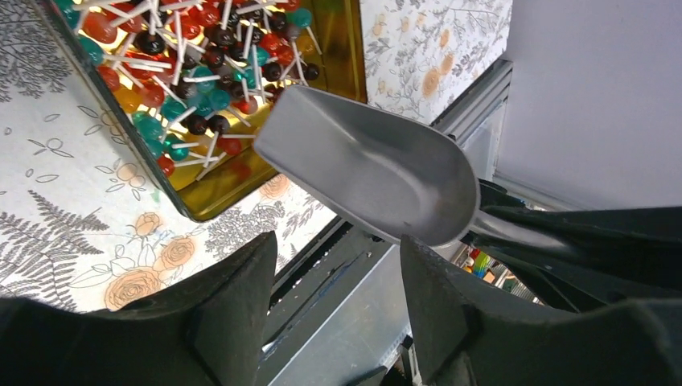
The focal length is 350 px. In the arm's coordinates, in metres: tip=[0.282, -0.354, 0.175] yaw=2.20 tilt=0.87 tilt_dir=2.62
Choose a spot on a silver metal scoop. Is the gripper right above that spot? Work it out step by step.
Silver metal scoop: pixel (375, 164)
Going straight down, the gripper lands at: (181, 147)
Offset right in the image ≈ 0.085 m
Offset up in the image ≈ -0.010 m
Image right, in the arm's axes = (cos(yaw), sin(yaw)) = (cos(2.20), sin(2.20)) = (-0.589, 0.808)
Image up, in the arm's axes = (-sin(yaw), cos(yaw)) = (-0.808, -0.589)
Move = offset right * image right + offset up * image up = 0.085 * (-0.589, 0.808) + (-0.010) * (-0.808, -0.589) = (-0.042, 0.075) m
Target = tip + move = (0.282, -0.354) + (-0.042, 0.075) = (0.240, -0.279) m
Distance to move = sqrt((-0.042)^2 + 0.075^2) = 0.086 m
Lined up (within 0.02 m)? 0.086 >= 0.02, so no
